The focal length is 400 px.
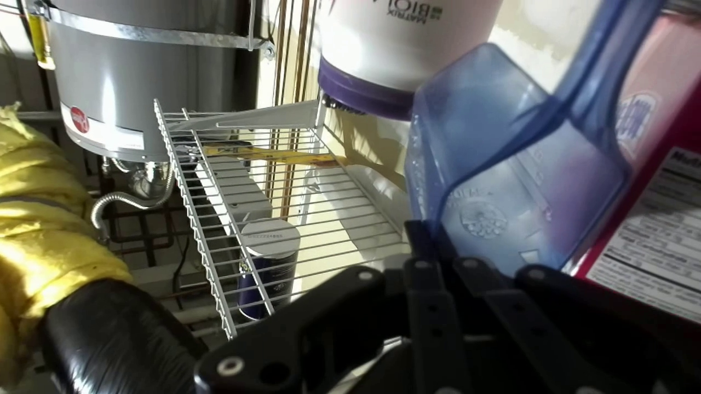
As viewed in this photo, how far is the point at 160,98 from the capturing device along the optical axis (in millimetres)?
1100

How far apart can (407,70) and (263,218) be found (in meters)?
0.452

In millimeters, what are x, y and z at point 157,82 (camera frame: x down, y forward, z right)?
(-314, 1075, -523)

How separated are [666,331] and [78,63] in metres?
1.270

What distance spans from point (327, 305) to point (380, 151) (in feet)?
2.092

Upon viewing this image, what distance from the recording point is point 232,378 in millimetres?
83

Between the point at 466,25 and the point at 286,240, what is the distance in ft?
1.424

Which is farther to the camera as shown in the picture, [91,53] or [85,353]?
[85,353]

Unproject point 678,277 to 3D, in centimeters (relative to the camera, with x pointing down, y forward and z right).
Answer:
(3.0, 15.4, 12.4)

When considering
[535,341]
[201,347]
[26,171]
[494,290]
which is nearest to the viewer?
[535,341]

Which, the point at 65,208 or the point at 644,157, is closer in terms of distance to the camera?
the point at 644,157

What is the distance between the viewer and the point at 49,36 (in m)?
1.049

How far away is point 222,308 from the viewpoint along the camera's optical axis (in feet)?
1.425

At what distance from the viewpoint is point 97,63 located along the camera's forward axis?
3.330 feet

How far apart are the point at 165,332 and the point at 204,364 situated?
126.1 centimetres

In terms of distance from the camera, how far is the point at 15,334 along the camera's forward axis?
1.154m

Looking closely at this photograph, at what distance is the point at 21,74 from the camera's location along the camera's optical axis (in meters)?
1.817

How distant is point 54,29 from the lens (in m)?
1.008

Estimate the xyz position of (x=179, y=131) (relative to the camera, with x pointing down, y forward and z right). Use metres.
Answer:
(-0.134, 0.779, -0.338)

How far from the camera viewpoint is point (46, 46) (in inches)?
45.25

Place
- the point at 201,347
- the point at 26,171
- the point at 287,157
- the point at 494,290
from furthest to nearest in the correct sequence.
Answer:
the point at 26,171, the point at 201,347, the point at 287,157, the point at 494,290

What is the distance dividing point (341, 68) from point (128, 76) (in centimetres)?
101.9

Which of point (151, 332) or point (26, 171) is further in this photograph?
point (26, 171)
